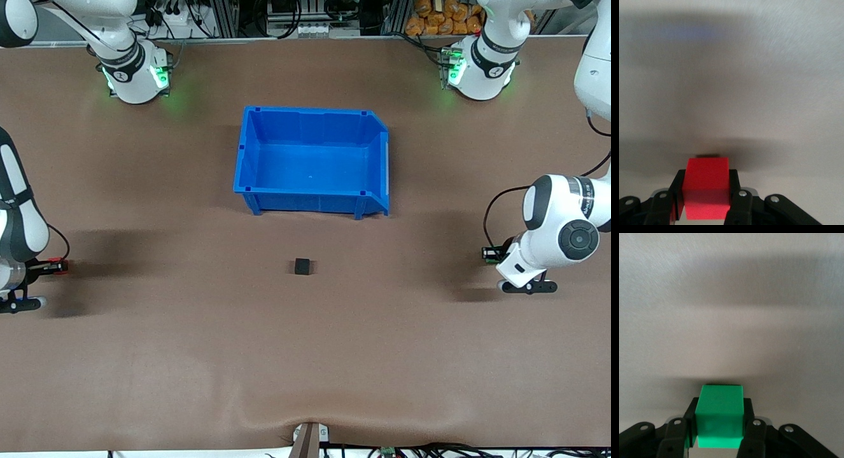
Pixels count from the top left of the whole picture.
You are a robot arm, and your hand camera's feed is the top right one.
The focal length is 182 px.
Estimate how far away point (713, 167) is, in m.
0.148
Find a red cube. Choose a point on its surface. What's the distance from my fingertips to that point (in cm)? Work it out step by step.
Where the fingertips would meet: pixel (707, 179), depth ≈ 16.4 cm
Red cube: pixel (706, 195), depth ≈ 13.1 cm
Forward = object depth − fingertip depth = 13.1 − 16.4 = -3.3 cm
Right of the fingertips ≈ 0.1 cm
Down from the fingertips ≈ 0.0 cm
Distance = √(forward² + right² + down²) = √((-3.3)² + 0.1² + 0.0²) = 3.3 cm
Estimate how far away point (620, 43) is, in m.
0.126
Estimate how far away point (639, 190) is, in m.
0.182
